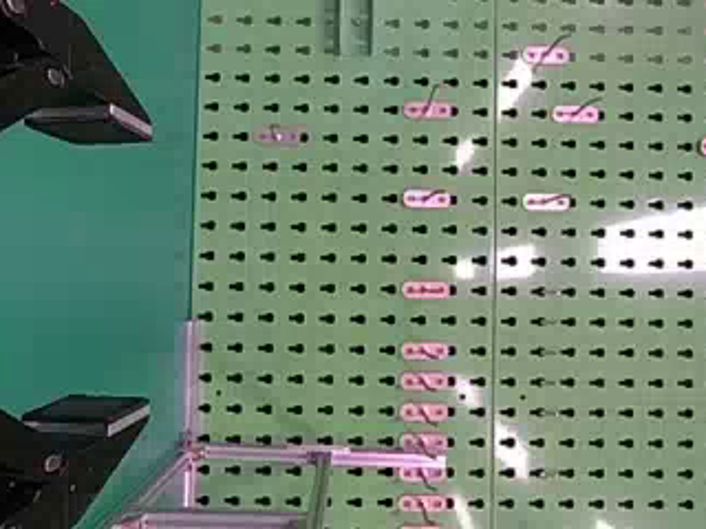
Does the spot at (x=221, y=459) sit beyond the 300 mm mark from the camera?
yes
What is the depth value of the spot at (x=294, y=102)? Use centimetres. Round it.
In camera coordinates, the spot at (x=294, y=102) has a depth of 80 cm.
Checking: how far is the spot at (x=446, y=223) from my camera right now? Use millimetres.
The range from the camera to the spot at (x=446, y=223) is 788 mm.
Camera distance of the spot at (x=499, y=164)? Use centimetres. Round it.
In this image, the depth of the spot at (x=499, y=164) is roughly 79 cm.
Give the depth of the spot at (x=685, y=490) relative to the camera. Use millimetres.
The spot at (x=685, y=490) lies at roughly 773 mm from the camera.
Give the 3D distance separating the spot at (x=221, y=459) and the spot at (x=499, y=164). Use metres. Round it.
The actual distance between the spot at (x=221, y=459) and the spot at (x=499, y=164) is close to 0.67 m.
